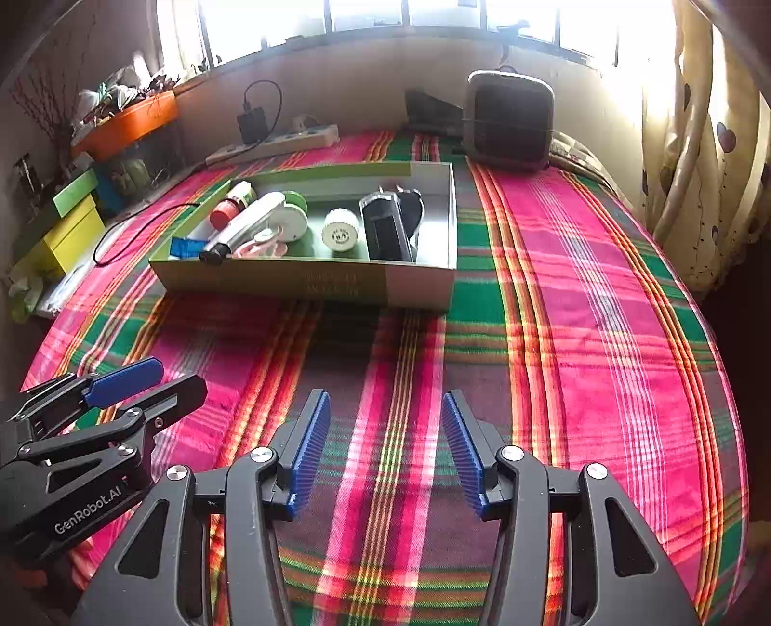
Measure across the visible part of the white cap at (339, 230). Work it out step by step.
Actual size ≈ 3.3 cm
Edges: (338, 252), (342, 208)
Size in pixels = √((342 − 338)² + (252 − 208)²) = 44 px
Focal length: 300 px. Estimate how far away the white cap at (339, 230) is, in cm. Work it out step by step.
Distance = focal length × actual size / size in pixels = 300 × 3.3 / 44 = 22.5 cm
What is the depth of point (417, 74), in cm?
38.9
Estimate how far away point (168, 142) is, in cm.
45.3
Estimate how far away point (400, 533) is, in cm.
10.2
